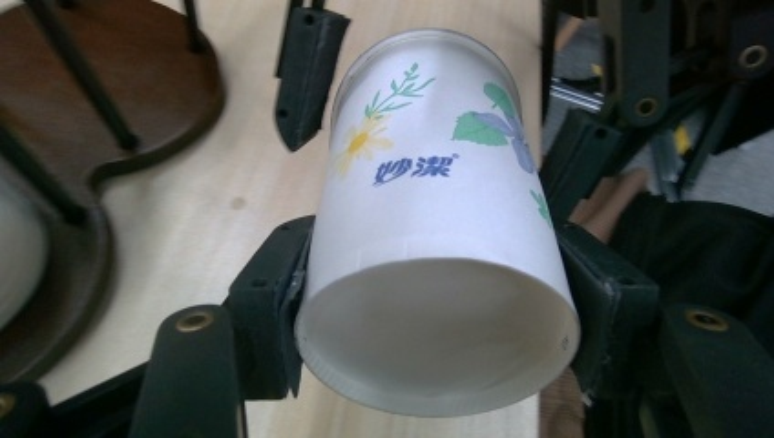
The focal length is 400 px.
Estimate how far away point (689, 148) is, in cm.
120.3
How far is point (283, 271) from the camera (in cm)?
7.1
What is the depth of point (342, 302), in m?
0.065
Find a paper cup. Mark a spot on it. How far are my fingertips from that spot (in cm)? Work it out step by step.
Where the fingertips would meet: at (421, 245), depth ≈ 11.4 cm
Paper cup: at (437, 323), depth ≈ 6.9 cm
Ahead = object depth - fingertip depth = 6.9 - 11.4 = -4.5 cm
Right of the fingertips ≈ -0.1 cm
Down from the fingertips ≈ 1.1 cm
Total distance = √(ahead² + right² + down²) = √((-4.5)² + (-0.1)² + 1.1²) = 4.6 cm
